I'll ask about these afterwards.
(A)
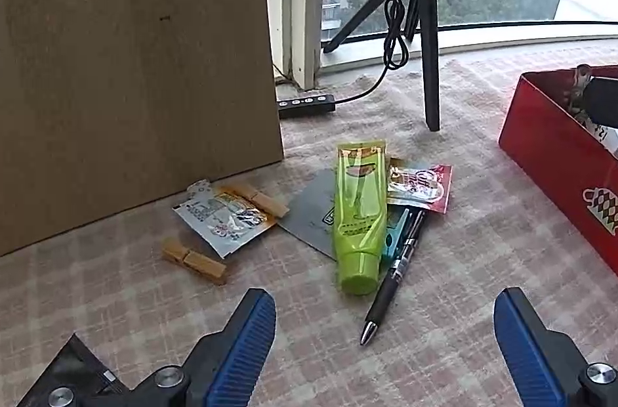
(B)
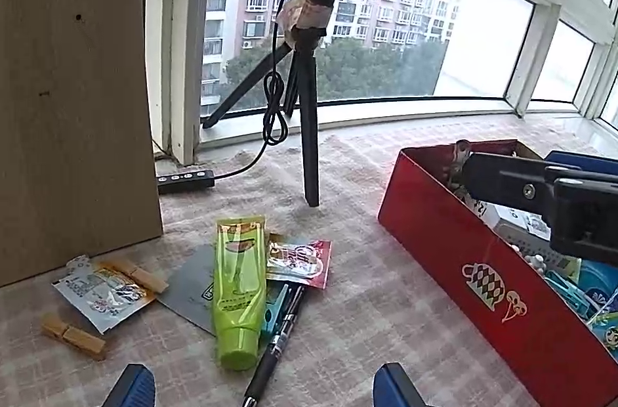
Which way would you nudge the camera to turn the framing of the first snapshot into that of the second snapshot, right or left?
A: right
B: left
A: right
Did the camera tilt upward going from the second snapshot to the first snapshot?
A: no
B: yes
A: no
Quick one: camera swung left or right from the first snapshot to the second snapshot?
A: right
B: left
A: right
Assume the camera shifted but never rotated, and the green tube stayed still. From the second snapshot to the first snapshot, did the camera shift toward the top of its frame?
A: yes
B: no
B: no
